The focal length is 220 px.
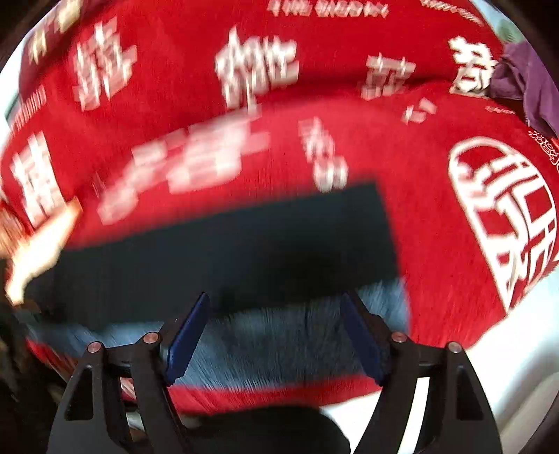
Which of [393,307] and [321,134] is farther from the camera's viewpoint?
[321,134]

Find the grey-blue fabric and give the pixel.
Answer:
[273, 342]

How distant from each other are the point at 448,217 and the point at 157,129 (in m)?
0.57

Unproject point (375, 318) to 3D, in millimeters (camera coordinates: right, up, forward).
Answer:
(47, -38, 88)

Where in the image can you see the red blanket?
(437, 227)

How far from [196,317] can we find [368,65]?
0.55 m

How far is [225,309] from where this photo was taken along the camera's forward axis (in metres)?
0.15

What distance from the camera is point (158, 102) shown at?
365 mm

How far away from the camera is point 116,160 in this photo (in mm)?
440

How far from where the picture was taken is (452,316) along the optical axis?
12.2cm

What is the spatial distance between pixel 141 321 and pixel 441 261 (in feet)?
0.88

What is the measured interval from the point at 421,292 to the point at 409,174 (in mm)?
136

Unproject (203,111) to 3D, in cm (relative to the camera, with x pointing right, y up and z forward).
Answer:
(-16.2, 28.5, 40.8)

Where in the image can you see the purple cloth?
(524, 84)

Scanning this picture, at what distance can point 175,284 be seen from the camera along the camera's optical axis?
16.8 centimetres

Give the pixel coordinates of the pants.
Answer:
[245, 244]

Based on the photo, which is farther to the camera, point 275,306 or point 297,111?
point 297,111

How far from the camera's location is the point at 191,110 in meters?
0.40

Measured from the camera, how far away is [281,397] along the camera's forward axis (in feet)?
0.41

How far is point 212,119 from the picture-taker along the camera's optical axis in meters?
0.43

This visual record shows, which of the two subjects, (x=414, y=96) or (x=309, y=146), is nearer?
(x=309, y=146)
